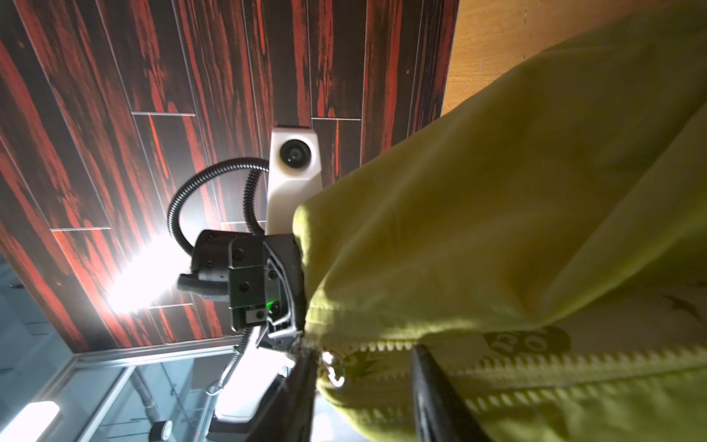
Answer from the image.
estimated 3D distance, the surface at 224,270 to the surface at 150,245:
50.9 cm
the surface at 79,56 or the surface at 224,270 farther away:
The surface at 79,56
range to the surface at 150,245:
58.7 cm
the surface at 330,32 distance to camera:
47.9 cm
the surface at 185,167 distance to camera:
52.9 cm
